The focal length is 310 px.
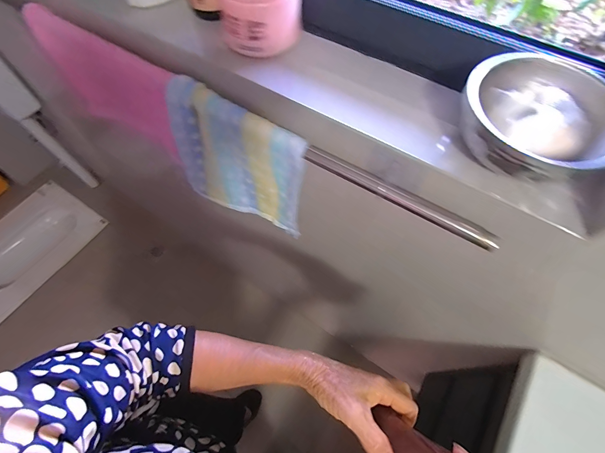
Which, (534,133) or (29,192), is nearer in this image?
(534,133)

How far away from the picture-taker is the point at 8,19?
0.92 metres

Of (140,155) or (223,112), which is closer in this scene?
(223,112)

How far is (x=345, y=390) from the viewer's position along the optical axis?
303mm

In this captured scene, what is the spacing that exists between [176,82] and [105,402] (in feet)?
1.23

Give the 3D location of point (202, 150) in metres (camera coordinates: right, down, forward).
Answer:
(-0.163, -0.123, 0.496)

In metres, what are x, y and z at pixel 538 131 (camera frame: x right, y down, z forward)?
(0.216, -0.087, 0.294)

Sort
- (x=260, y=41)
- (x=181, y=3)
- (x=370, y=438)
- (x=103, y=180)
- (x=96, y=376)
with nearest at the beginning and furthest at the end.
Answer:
1. (x=96, y=376)
2. (x=370, y=438)
3. (x=260, y=41)
4. (x=181, y=3)
5. (x=103, y=180)

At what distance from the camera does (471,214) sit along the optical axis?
13.53 inches

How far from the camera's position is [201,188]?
567 mm

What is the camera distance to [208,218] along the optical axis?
54.74 inches

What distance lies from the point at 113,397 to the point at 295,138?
31.3 cm

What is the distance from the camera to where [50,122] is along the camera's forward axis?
1289 millimetres

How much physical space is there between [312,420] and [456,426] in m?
0.67

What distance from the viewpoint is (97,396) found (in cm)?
22.3

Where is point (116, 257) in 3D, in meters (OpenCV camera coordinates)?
(-0.871, 0.146, 1.417)

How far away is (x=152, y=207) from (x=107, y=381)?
157.2 centimetres

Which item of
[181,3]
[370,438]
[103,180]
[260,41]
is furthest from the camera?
[103,180]

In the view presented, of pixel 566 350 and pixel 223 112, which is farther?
pixel 566 350

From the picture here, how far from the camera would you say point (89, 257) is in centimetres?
138.8

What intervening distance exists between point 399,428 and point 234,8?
0.47m

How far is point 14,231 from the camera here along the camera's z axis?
1.43 m

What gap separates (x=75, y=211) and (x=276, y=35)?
1645 mm
